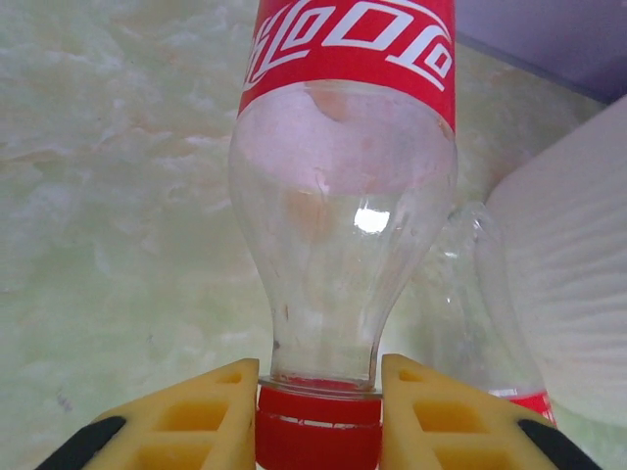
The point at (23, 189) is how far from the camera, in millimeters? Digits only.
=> 201
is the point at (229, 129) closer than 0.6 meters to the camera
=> yes
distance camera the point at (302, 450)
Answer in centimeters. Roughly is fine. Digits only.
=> 7
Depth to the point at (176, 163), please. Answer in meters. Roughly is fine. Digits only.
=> 0.24
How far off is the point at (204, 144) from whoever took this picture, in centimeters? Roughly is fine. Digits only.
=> 25
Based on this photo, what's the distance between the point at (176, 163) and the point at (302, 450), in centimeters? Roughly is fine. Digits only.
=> 20
